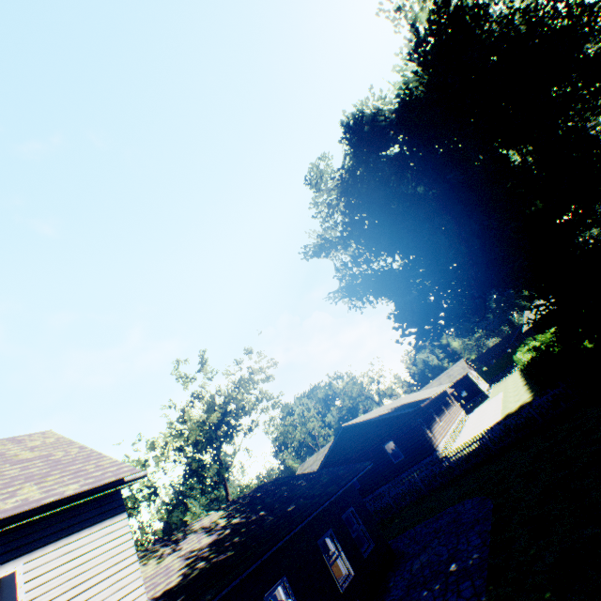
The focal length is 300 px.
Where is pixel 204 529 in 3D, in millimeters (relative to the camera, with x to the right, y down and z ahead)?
(-3829, 9096, 11953)

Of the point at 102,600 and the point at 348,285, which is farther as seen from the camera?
the point at 348,285

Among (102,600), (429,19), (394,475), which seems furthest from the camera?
(394,475)

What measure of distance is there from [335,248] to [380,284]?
19.1ft

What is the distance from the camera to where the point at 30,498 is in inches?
275

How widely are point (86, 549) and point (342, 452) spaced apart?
2380 centimetres

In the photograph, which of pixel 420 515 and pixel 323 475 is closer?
pixel 323 475

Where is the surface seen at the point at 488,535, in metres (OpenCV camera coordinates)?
(6.11, 7.64, 9.76)

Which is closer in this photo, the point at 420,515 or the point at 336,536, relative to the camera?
the point at 336,536

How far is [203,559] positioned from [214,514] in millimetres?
5294

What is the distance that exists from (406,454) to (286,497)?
600 inches

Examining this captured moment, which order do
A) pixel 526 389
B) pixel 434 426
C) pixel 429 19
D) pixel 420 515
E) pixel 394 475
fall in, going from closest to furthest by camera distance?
pixel 429 19, pixel 420 515, pixel 394 475, pixel 434 426, pixel 526 389

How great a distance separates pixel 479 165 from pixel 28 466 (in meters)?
26.5

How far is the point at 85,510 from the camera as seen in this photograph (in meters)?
7.37

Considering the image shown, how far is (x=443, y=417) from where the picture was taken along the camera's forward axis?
1260 inches

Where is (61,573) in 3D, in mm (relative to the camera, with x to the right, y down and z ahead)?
(-5079, 5798, 6387)

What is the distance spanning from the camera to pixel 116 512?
25.4ft

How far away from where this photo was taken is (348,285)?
32.8m

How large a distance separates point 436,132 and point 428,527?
75.7 feet

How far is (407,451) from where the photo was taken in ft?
80.2

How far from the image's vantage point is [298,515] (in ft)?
33.9

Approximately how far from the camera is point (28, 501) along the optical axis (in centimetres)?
681

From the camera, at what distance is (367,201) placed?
991 inches
